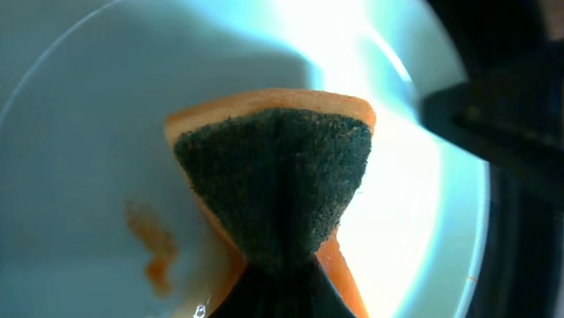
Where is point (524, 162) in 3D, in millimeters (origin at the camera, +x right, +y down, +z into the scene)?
(82, 1, 96)

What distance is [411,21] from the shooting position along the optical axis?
0.12 m

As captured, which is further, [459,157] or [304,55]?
[459,157]

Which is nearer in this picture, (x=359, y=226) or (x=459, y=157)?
(x=359, y=226)

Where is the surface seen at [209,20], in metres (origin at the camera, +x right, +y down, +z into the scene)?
(-0.024, -0.046, 0.095)

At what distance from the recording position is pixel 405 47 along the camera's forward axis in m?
0.12

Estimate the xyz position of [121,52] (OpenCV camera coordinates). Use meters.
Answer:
(-0.048, -0.032, 0.086)

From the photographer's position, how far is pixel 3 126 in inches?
3.02

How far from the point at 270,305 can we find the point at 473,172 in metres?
0.13

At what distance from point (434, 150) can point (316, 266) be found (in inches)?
3.75

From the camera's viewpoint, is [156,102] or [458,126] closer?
[156,102]

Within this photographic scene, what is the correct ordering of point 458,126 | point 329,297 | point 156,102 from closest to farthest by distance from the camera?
1. point 329,297
2. point 156,102
3. point 458,126

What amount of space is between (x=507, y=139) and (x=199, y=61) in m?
0.11

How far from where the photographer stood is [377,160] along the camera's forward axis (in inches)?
4.91

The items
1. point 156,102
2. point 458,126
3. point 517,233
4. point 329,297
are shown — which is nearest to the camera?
point 329,297

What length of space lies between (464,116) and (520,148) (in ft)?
0.08

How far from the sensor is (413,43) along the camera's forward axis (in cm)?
12.4

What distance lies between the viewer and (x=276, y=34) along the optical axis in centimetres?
10.4

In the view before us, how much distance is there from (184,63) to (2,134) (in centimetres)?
5.3

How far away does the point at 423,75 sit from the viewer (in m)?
0.13

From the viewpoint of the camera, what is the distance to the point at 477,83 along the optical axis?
11.0 centimetres

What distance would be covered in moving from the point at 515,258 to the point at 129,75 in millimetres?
219

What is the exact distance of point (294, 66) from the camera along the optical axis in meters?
0.11
